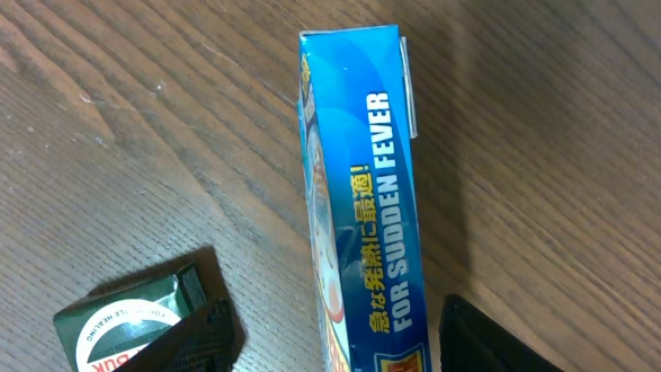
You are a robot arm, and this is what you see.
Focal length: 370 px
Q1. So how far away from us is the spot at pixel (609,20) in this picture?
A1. 7.6 inches or so.

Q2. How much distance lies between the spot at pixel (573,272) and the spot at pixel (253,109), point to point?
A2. Approximately 7.6 inches.

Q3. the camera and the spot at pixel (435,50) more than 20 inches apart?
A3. No.

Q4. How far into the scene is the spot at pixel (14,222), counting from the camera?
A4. Its depth is about 7.4 inches.

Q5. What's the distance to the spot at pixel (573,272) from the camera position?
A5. Looks like 7.8 inches.

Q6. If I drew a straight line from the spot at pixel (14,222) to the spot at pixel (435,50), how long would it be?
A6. About 9.4 inches.

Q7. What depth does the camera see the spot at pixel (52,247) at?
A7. I'd say 7.5 inches.

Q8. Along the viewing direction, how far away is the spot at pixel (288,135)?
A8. 7.5 inches.

